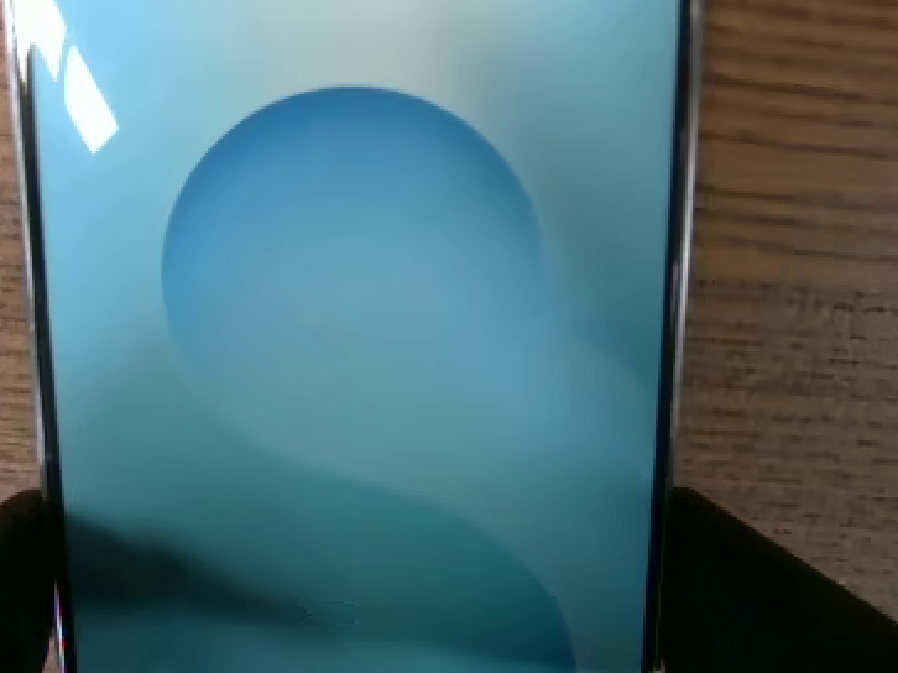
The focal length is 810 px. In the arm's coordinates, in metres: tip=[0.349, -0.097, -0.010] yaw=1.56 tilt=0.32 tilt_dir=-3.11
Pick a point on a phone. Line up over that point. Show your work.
Phone: at (354, 16)
Spot straight below the gripper: (353, 535)
Offset right in the picture ~ 0.000 m
Offset up in the picture ~ 0.059 m
Picture right, in the arm's axes = (cos(yaw), sin(yaw)) = (cos(1.56), sin(1.56)) = (0.011, 1.000)
Picture up, in the arm's axes = (-sin(yaw), cos(yaw)) = (-1.000, 0.011)
Move = offset right * picture right + offset up * picture up = 0.000 * (0.011, 1.000) + 0.059 * (-1.000, 0.011) = (-0.059, 0.001) m
Target = tip + move = (0.349, -0.097) + (-0.059, 0.001) = (0.290, -0.096) m
Distance to move = sqrt((-0.059)**2 + 0.001**2) = 0.059 m
Lined up already (within 0.02 m)? 0.059 >= 0.02, so no
